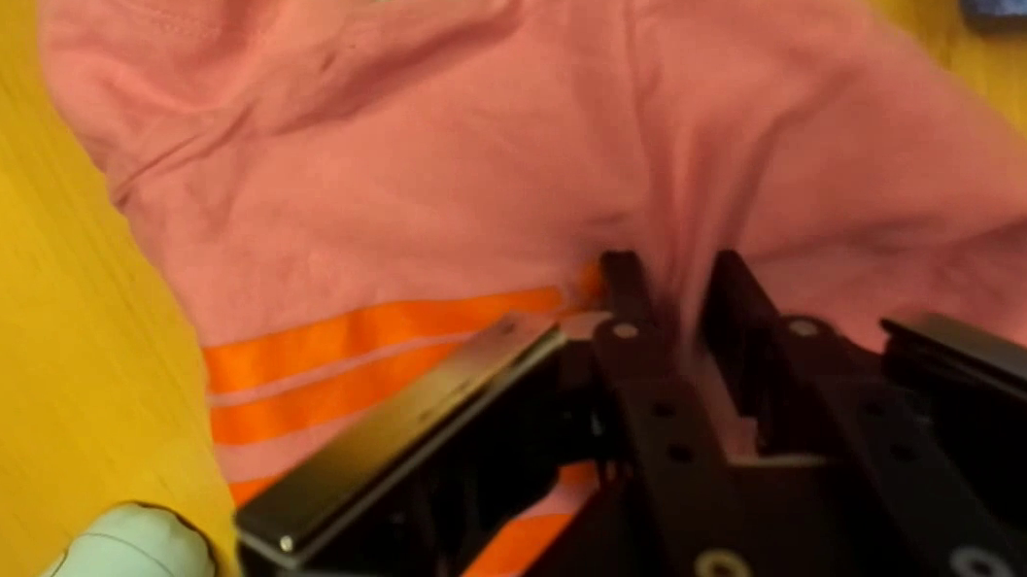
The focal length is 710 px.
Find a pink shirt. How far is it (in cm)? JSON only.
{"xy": [438, 169], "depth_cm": 18.3}
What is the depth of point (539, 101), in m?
0.174
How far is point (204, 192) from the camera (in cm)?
19.7
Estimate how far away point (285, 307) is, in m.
0.194
